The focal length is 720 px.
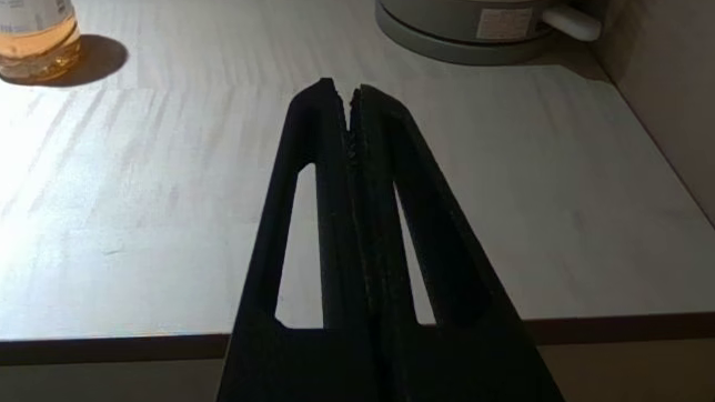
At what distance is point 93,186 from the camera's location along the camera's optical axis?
1.293 feet

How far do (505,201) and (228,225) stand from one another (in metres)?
0.151

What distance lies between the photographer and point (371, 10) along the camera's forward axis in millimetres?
556

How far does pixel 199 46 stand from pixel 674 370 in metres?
0.358

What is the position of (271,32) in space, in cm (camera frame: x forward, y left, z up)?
(52.5, 6.4, 12.6)

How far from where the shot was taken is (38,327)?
32.3 centimetres

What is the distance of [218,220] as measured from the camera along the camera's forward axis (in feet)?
1.247

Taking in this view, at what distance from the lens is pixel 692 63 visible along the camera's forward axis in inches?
15.83

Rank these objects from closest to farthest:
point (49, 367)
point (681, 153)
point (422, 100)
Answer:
point (49, 367) → point (681, 153) → point (422, 100)

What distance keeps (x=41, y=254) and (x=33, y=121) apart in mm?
120

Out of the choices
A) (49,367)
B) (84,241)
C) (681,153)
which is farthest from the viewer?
(681,153)

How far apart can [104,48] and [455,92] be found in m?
0.251

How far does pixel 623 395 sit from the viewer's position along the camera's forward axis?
14.98 inches

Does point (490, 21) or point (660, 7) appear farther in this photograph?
point (490, 21)

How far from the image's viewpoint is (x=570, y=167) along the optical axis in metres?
0.426

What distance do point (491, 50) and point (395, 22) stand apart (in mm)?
71

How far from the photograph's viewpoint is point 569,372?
363 millimetres

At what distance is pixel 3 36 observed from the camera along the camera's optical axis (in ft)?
1.442

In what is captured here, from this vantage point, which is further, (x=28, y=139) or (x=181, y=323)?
(x=28, y=139)

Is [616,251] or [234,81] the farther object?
[234,81]

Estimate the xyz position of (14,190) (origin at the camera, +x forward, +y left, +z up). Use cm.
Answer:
(38.8, 19.1, 0.6)

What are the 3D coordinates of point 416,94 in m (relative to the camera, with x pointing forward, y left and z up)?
(0.473, -0.038, 0.070)

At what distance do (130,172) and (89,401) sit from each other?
12.8cm
